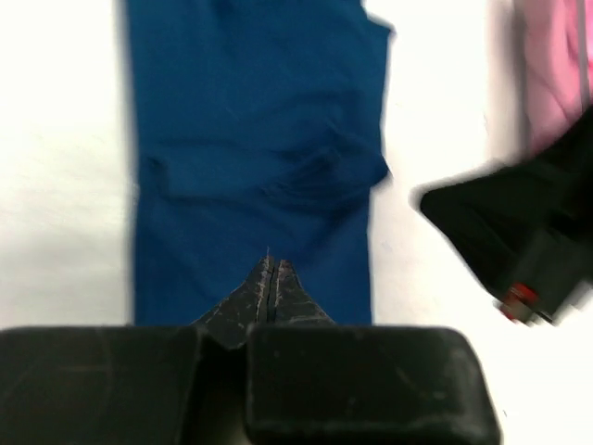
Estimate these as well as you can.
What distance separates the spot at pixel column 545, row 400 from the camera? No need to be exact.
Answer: 0.41 meters
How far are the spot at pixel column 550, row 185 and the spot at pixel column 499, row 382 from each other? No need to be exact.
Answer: 0.32 meters
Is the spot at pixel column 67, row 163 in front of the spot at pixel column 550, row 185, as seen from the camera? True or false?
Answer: false
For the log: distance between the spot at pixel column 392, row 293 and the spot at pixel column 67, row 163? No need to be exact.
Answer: 0.29 meters
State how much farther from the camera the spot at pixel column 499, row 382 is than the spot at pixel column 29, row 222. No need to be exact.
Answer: 0.14 meters
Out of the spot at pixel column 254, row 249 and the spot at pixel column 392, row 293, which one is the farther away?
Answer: the spot at pixel column 392, row 293
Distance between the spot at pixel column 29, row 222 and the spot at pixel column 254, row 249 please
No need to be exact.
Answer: 0.16 meters
